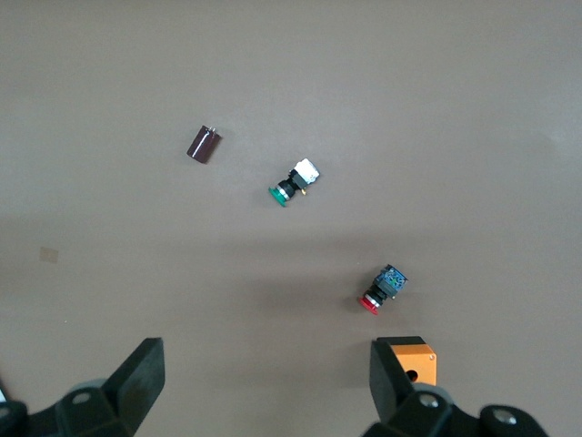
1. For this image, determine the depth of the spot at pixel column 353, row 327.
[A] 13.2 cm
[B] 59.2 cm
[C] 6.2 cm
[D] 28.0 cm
B
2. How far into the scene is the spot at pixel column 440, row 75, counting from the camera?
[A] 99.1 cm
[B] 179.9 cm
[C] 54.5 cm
C
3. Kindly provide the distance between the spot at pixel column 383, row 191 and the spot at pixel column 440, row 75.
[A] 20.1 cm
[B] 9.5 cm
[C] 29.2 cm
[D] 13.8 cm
A
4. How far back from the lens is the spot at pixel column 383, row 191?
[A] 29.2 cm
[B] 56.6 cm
B
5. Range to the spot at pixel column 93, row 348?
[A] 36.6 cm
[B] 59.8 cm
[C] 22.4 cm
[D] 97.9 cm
B
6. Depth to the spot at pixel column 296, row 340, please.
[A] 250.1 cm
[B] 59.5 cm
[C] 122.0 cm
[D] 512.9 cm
B
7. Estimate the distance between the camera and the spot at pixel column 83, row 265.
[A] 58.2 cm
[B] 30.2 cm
A
